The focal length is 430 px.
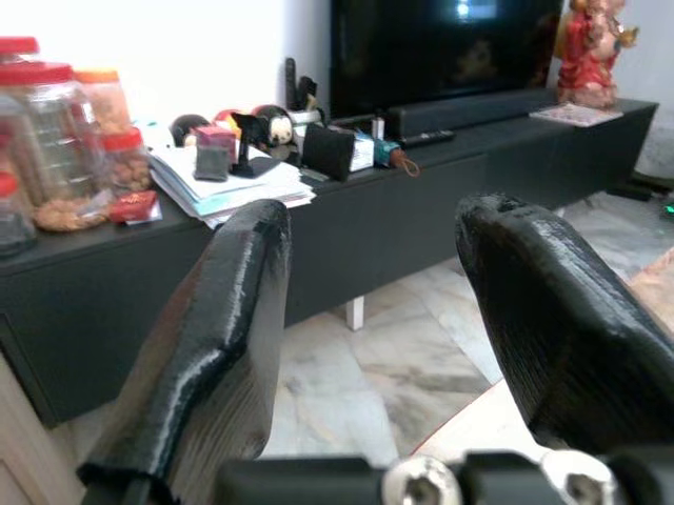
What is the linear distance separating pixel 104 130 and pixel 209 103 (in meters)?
0.348

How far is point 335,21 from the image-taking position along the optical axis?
3.458 ft

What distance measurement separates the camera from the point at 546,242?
0.216ft

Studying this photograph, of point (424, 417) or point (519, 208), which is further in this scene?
point (424, 417)

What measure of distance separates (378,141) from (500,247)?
965mm

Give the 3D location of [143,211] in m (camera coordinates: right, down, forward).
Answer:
(-0.340, -0.058, 0.770)

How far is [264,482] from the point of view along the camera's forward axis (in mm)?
52

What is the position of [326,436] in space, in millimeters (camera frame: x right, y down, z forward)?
(-15, 447, 997)

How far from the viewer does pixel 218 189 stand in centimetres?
77.2

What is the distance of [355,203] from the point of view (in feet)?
3.156

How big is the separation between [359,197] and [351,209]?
0.034m

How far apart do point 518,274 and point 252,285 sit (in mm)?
42

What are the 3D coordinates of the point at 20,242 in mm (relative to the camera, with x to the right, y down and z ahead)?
(-500, -3, 688)

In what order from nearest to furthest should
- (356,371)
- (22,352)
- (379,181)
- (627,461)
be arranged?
(627,461), (22,352), (379,181), (356,371)

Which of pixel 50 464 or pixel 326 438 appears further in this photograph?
pixel 326 438

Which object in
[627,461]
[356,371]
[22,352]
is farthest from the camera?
[356,371]

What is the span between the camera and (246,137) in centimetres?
81.1

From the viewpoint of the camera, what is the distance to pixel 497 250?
2.96 inches

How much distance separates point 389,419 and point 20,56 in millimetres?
1055

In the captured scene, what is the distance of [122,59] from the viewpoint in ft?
3.171

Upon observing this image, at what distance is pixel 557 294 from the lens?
61 millimetres

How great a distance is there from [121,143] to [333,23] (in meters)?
0.580
